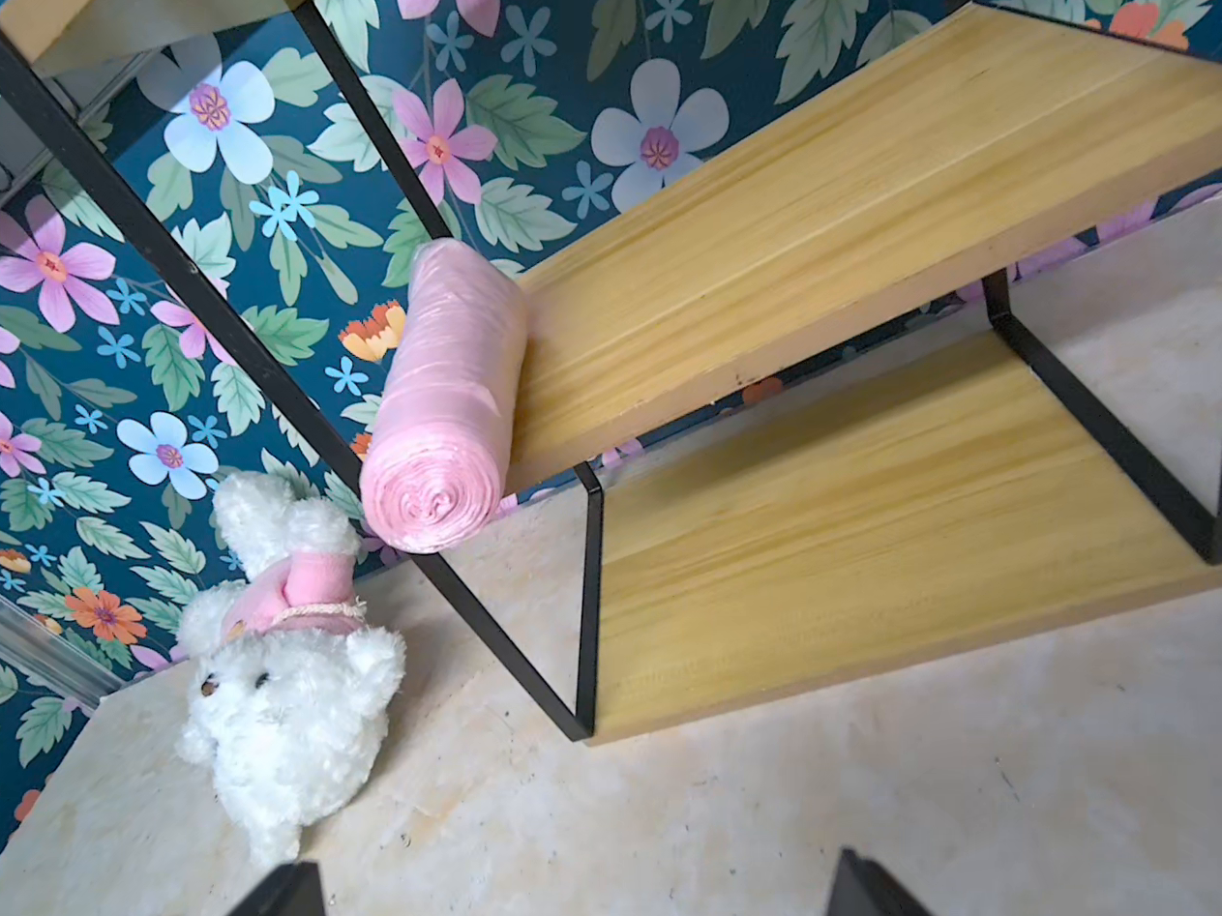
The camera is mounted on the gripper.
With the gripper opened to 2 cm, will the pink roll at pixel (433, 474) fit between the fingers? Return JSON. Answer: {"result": false}
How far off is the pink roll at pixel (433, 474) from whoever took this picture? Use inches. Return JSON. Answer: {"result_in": 8.1}
